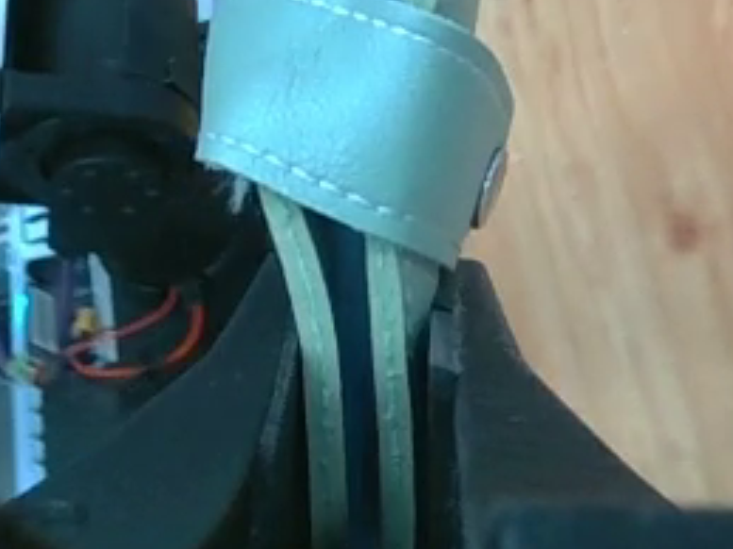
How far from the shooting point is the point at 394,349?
0.11 m

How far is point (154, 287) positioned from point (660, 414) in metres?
0.20

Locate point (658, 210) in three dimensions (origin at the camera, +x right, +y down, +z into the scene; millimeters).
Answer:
(111, -24, 455)

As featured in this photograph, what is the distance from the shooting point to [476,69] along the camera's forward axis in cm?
11.2

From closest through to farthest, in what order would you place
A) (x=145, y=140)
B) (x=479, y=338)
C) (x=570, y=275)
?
(x=479, y=338) → (x=145, y=140) → (x=570, y=275)

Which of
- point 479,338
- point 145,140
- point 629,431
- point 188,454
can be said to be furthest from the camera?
point 629,431

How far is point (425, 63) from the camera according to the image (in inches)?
4.30

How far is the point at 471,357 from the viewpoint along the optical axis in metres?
0.11

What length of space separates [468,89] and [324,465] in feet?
0.14

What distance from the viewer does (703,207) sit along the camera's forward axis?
0.45 m

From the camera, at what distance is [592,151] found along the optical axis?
472 millimetres

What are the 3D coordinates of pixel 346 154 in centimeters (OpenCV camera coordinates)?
(-0.2, -1.1, 11.0)

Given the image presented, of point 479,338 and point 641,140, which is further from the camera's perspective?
point 641,140

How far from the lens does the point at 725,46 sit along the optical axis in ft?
1.55

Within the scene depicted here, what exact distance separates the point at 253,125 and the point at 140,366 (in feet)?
1.27

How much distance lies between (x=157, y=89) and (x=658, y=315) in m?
0.19

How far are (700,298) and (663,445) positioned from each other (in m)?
0.06

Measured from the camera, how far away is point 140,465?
0.285 ft

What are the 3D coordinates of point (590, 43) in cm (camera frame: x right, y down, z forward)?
(9.3, -9.5, 49.1)

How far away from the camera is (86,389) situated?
49.6cm

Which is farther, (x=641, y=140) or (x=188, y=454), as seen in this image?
(x=641, y=140)

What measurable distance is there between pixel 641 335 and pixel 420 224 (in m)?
0.34

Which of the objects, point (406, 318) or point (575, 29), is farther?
point (575, 29)
